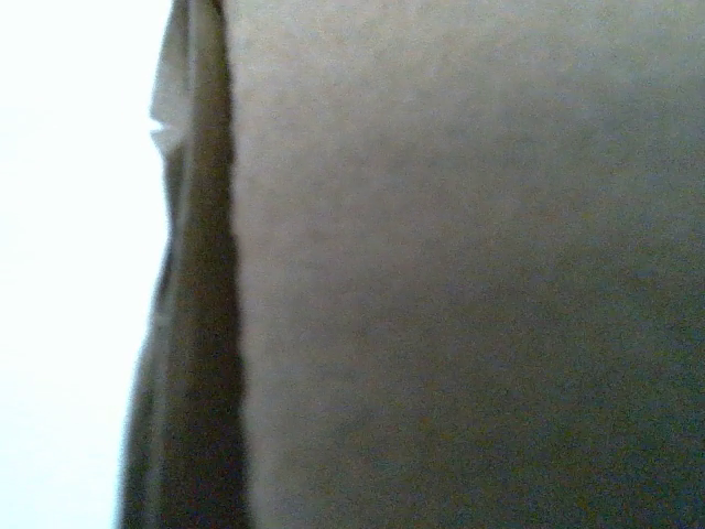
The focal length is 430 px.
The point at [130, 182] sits 0.235m from the camera.
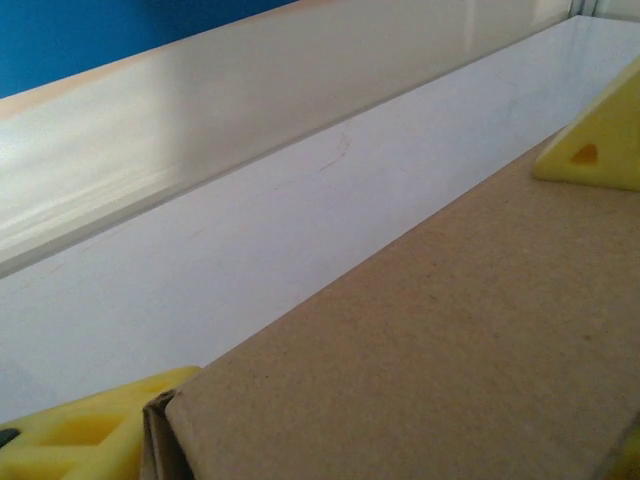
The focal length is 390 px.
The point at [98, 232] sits 0.387m from the camera.
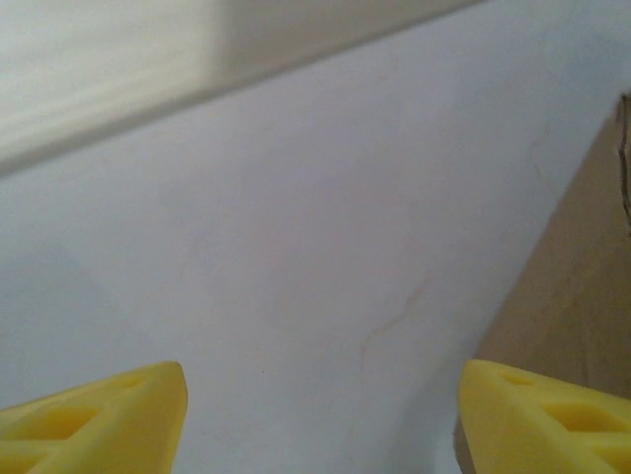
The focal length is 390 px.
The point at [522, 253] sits 0.284m from the camera.
